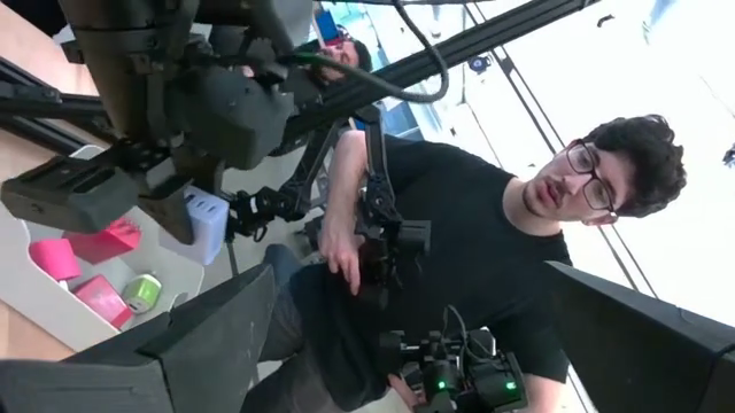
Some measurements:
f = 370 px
Input: Q: in the gripper's own frame, how should the end effector translate to align with the tray at 35,301? I need it in centimeters. No need to be exact. Just the number. Count right and up as positive.
Output: (-30, -13)
Input: Check whether the charger at 207,226 lies right of the TCP. Yes or no?
Output: No
Input: Please tell me the depth of the tray at 35,301 as seen from the camera. I need it in centimeters. No need to be exact. Just the number.
Output: 32
Input: Along the approach direction, how far is the charger at 207,226 past the fingertips? I need it in centimeters. No need to be exact. Just the number.
Output: 16
